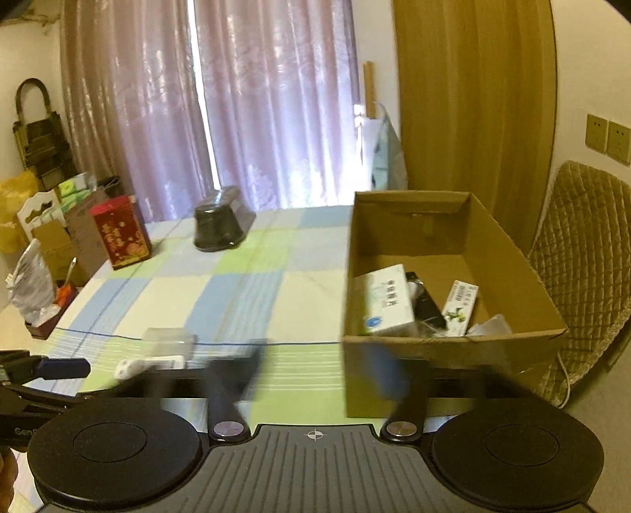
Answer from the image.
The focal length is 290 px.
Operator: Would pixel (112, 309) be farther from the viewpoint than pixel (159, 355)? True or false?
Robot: True
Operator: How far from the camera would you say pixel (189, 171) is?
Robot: Pixel (189, 171) sits about 1.50 m away.
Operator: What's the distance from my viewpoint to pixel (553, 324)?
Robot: 0.21 m.
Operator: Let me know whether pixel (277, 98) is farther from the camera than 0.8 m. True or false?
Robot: True
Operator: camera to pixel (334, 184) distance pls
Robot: 1.56 m, roughly.
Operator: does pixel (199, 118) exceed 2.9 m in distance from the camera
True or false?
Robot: False
